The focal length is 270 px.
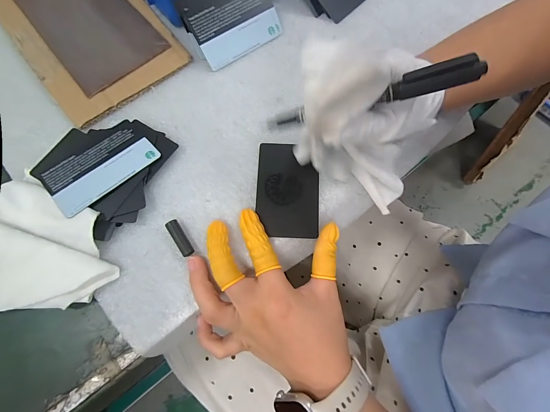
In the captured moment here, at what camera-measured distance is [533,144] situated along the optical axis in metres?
1.122

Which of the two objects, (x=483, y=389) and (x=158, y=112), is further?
(x=158, y=112)

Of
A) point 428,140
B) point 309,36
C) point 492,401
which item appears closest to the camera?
point 492,401

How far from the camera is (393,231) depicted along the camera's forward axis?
1.235 ft

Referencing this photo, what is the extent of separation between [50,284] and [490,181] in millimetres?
1340

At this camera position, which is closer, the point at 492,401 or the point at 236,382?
the point at 492,401

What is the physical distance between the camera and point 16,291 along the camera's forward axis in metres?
0.196

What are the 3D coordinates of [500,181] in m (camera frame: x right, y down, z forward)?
(0.888, -0.098, 1.073)

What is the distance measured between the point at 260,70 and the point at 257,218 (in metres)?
0.162

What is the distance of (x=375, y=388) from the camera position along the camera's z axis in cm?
29.7

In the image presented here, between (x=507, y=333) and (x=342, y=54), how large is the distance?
0.282m

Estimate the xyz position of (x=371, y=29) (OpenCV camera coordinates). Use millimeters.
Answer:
(105, -194, 298)

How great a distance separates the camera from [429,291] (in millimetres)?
306

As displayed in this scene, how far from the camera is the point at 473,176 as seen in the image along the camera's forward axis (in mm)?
1021

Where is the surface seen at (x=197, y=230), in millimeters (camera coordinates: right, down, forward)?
(-64, 20, 225)

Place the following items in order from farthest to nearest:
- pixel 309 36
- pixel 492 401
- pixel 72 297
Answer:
pixel 309 36
pixel 72 297
pixel 492 401

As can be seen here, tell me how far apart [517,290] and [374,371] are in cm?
18.4

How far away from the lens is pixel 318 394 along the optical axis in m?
0.191

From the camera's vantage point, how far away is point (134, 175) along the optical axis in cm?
22.7

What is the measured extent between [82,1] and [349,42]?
0.950ft

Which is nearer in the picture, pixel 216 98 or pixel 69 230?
pixel 69 230

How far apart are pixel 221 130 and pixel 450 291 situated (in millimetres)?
299

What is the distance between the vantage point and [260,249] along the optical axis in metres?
0.209
